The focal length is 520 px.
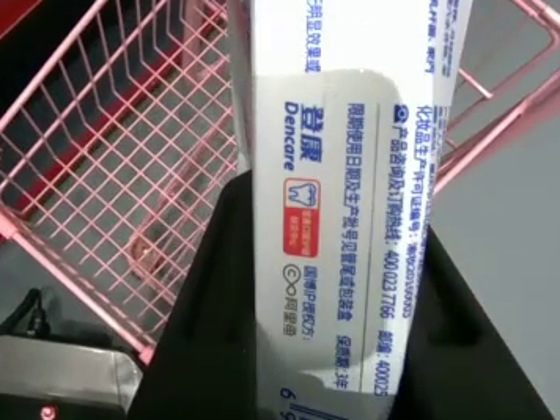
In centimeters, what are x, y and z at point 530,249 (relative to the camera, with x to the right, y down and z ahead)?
(60.1, 9.6, 125.3)

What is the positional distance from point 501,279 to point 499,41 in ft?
1.962

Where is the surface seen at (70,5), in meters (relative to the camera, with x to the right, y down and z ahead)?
(-0.338, -0.327, 0.806)

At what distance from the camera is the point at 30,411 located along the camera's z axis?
0.877m

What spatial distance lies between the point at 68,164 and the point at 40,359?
0.410 m

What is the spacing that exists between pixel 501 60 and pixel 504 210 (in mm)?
384

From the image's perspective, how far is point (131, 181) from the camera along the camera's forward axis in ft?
3.828

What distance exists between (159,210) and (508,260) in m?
0.836

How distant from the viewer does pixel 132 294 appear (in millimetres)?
1125

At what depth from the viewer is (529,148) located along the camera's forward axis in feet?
4.163

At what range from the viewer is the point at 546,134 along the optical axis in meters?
1.273

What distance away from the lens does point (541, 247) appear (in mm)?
1256

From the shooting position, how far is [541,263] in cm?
125.3

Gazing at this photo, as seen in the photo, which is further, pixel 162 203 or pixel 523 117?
pixel 162 203

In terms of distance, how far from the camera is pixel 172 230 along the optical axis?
3.751ft

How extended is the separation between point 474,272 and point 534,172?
11.49 inches

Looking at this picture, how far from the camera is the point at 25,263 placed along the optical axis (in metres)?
1.129

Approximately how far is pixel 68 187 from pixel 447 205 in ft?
2.918

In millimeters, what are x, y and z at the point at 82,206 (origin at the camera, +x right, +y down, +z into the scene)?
(-456, -6, 1161)
